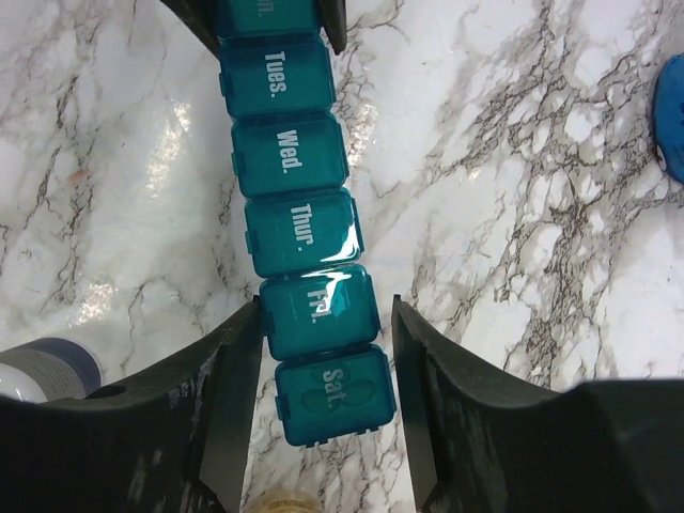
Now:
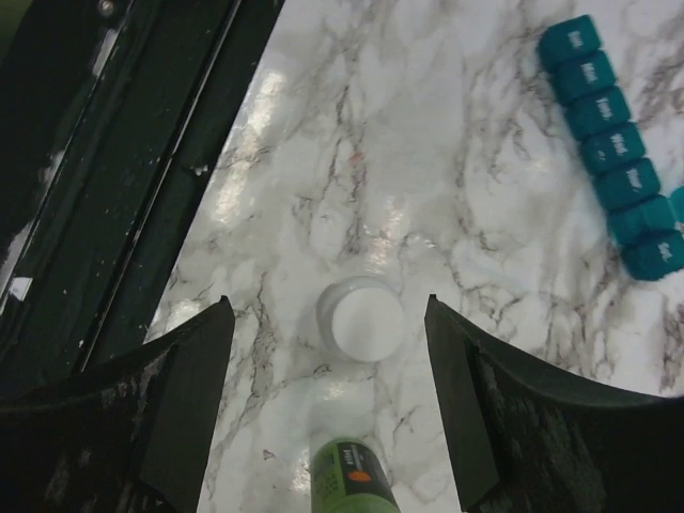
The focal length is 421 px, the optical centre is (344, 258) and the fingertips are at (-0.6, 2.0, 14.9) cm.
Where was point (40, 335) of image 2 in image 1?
out of view
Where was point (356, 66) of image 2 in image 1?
[91, 51]
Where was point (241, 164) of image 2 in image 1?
out of view
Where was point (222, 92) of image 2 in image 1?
out of view
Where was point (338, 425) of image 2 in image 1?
out of view
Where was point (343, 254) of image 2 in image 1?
[50, 305]
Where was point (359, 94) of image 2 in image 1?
[92, 90]
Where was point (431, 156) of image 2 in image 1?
[189, 181]
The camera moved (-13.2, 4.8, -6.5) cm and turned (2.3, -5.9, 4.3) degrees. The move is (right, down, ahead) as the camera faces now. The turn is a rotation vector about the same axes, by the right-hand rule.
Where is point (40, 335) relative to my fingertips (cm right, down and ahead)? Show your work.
Same point in image 1: out of view, so can't triangulate
Depth by eye ≈ 28.3 cm
Right of the camera ≈ -20.8 cm
Down from the camera ≈ 5.2 cm
Offset = (right, down, depth) − fingertips = (-20.8, 5.2, 28.3) − (-0.6, 2.0, 14.9) = (-20.2, 3.2, 13.4) cm
Would closing now pinch that exact spot? no
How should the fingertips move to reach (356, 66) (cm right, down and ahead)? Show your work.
Same point in image 1: (91, 51)
Lens distortion: small
With the camera's turn undone = (91, 51) rotated by (-2.3, 5.9, -4.3) degrees = (138, 99)
Shift in x = 138 − 356 = -218 px
Pixels from centre = 138 − 344 = -206 px
Depth = (focal length × move right − pixels from centre × move ahead) / shift = (421 × (-13.2) − (-206) × (-6.5)) / (-218) = (-5557.2 − 1339) / (-218) = -6896.2 / (-218) = 31.6 cm
Right of the camera = (x − centre x) × depth / focal length = (356 − 344) × 31.6 / 421 = 0.9 cm
Down from the camera = (y − centre y) × depth / focal length = (66 − 258) × 31.6 / 421 = -14.4 cm
Offset = (right, down, depth) − fingertips = (0.9, -14.4, 31.6) − (-0.6, 2.0, 14.9) = (1.5, -16.4, 16.7) cm
Would closing now pinch that exact spot? no
